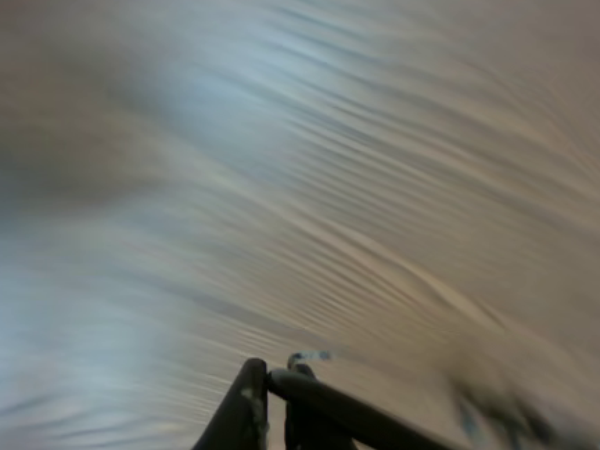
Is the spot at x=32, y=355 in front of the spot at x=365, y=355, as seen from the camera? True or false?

true

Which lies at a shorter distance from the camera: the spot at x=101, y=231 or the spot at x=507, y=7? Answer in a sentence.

Pretty sure it's the spot at x=101, y=231.

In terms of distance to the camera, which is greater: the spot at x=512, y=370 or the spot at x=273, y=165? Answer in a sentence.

I think the spot at x=512, y=370.

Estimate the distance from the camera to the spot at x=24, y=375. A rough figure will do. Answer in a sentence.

It's about 24 centimetres away.

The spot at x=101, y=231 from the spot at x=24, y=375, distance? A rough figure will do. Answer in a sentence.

My estimate is 9 centimetres.

